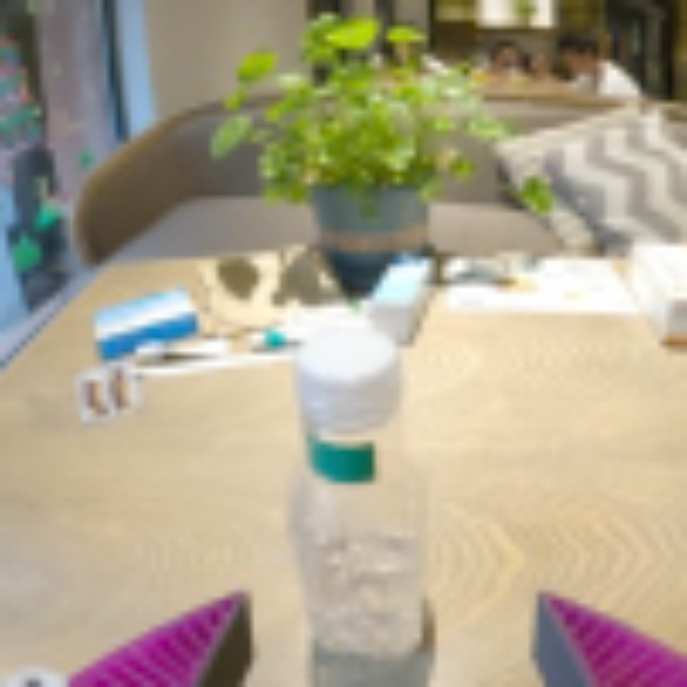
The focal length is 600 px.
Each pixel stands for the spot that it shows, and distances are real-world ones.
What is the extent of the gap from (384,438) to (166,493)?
23.0 centimetres

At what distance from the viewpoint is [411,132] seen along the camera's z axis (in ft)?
1.877

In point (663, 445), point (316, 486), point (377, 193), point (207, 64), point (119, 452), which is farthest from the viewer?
point (207, 64)

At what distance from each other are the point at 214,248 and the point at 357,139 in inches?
31.13

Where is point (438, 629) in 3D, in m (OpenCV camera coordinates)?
(0.048, 0.148, 0.281)

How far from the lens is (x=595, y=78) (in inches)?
102.00

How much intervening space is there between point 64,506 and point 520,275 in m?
0.526

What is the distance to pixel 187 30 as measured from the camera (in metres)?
1.914

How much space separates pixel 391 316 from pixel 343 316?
0.064 m

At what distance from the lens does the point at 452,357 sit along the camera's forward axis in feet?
1.695

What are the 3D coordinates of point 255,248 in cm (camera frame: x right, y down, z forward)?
(-19.5, -20.9, 128.3)

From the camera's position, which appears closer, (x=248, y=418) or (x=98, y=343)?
(x=248, y=418)

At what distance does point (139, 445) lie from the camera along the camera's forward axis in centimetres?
43.9

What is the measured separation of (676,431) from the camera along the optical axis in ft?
1.310

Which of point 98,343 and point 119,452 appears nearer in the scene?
point 119,452

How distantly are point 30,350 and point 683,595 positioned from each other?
0.655m

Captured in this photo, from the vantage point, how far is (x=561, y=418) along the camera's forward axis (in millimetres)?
429

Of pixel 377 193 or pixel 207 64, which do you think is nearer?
pixel 377 193

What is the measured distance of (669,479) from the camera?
1.167 feet

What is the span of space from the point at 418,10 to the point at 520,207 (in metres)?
5.088

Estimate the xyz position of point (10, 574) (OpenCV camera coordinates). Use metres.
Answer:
(-0.223, 0.146, 0.324)

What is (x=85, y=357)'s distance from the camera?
0.577 metres

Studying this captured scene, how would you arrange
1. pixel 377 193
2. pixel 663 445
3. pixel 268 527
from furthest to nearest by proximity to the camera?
pixel 377 193
pixel 663 445
pixel 268 527
